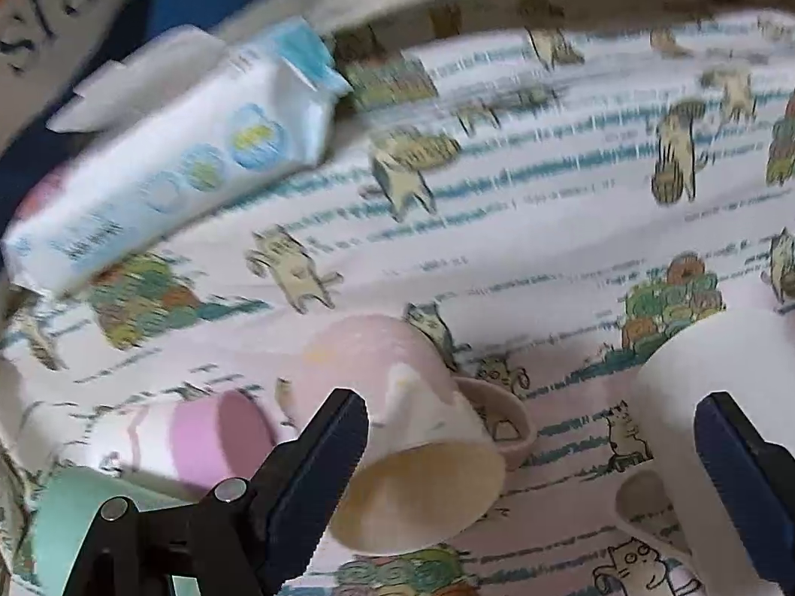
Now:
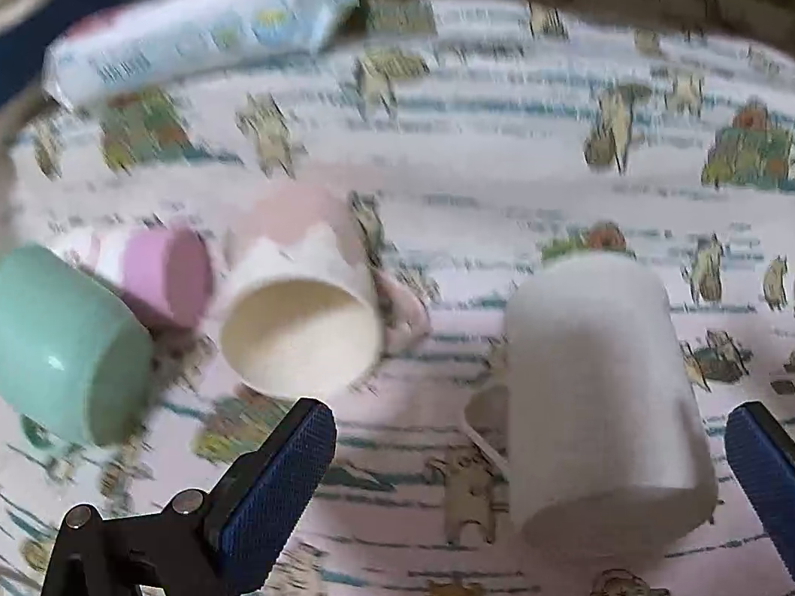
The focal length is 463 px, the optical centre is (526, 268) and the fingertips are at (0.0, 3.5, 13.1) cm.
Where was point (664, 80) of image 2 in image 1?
[715, 89]
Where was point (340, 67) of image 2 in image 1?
[354, 172]
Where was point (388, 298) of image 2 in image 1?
[479, 403]
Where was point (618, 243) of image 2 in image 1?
[699, 270]
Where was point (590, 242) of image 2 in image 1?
[671, 278]
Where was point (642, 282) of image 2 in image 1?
[769, 328]
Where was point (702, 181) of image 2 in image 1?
[768, 181]
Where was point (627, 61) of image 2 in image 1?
[663, 73]
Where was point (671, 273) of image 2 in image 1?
[751, 279]
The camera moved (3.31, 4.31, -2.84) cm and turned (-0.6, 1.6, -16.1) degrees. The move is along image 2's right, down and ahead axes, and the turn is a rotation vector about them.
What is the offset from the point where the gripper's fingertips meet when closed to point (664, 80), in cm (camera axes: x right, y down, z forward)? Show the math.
In image 1: (715, 89)
Lens distortion: too large to triangulate
Estimated depth ≈ 24.0 cm
Right of the camera ≈ 7.9 cm
Down from the camera ≈ -10.7 cm
From the fingertips = (right, down, depth) − fingertips = (7.9, -10.7, 24.0) − (0.0, 3.5, 13.1) = (7.9, -14.2, 10.9) cm
Would closing now pinch that exact spot? no
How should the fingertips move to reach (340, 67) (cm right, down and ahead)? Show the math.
In image 1: (354, 172)
Lens distortion: too large to triangulate
Estimated depth ≈ 21.2 cm
Right of the camera ≈ -9.7 cm
Down from the camera ≈ -10.6 cm
From the fingertips = (right, down, depth) − fingertips = (-9.7, -10.6, 21.2) − (0.0, 3.5, 13.1) = (-9.7, -14.1, 8.1) cm
Would closing now pinch that exact spot? no
